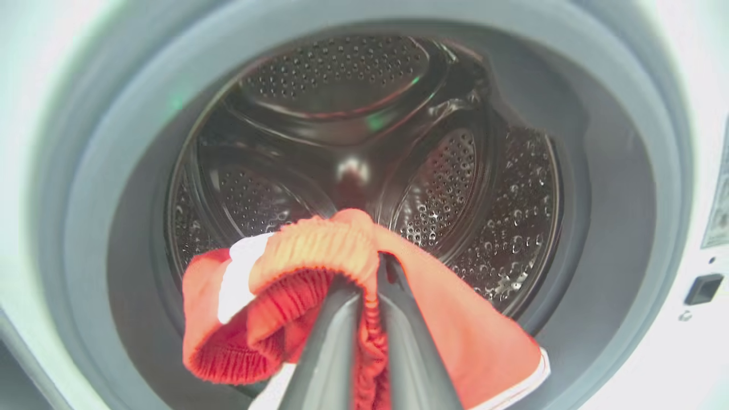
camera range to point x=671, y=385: 167 mm
